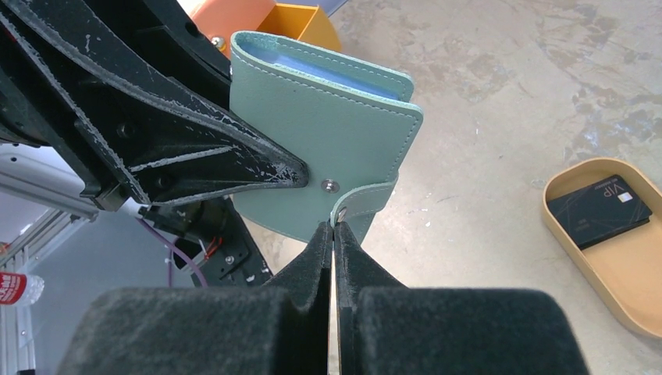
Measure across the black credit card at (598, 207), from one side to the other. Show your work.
Real size ≈ 6.2 cm
Edges: (589, 185), (611, 237)
Size in pixels = sqrt((611 - 589)^2 + (237 - 185)^2) = 56 px
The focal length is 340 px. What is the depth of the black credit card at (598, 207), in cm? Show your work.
Distance from the camera = focal length * real size / size in pixels = 340 * 6.2 / 56 = 37.6 cm
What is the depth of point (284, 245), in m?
0.546
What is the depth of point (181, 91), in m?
0.135
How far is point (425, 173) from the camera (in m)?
0.499
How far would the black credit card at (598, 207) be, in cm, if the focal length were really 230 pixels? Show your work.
Distance from the camera = focal length * real size / size in pixels = 230 * 6.2 / 56 = 25.5 cm
